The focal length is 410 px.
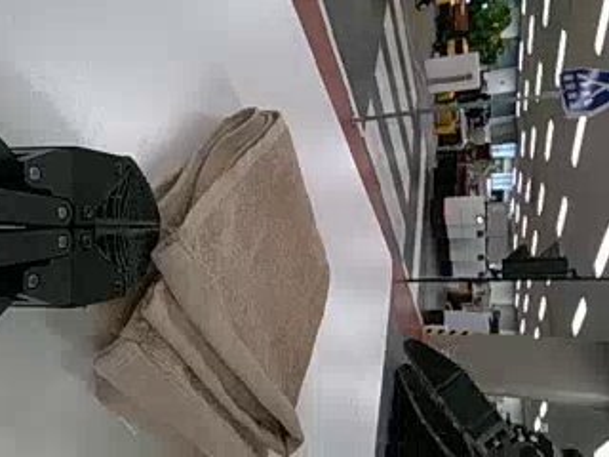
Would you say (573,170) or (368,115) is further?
(573,170)

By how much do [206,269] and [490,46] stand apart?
10.973 m

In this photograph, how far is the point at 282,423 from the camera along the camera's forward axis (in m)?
0.253

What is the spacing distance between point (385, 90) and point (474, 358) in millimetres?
3814

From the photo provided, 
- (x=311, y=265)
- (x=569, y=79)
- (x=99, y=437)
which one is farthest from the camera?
(x=569, y=79)

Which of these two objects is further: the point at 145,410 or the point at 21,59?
the point at 145,410

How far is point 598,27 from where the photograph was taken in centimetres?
581.8

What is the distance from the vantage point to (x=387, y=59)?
492.1cm

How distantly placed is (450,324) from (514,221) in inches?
114.24

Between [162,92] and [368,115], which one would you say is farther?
[368,115]

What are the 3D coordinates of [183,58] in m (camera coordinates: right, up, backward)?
(-0.080, 0.112, -0.268)

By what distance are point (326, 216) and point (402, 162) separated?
5417mm

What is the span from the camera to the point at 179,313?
201 millimetres

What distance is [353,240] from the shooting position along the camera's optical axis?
2.005 feet

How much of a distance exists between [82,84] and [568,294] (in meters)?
7.899

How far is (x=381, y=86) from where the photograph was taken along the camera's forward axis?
4.602 meters

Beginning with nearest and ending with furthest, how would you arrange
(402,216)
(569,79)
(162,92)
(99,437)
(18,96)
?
(18,96)
(99,437)
(162,92)
(569,79)
(402,216)

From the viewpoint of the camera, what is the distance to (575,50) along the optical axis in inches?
271.30

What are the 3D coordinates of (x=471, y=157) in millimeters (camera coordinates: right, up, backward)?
(3538, 1520, -8812)

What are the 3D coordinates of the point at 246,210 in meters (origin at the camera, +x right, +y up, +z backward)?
(-0.036, 0.011, -0.253)

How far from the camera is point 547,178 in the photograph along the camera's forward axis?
24.474 ft

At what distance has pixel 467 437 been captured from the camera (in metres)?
0.300

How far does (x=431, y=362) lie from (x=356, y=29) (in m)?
3.908
